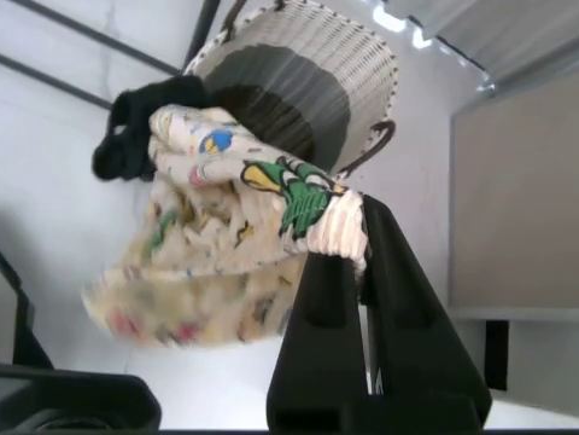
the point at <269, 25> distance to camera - 737 millimetres
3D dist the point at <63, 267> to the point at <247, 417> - 552 millimetres
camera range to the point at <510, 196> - 1203 millimetres
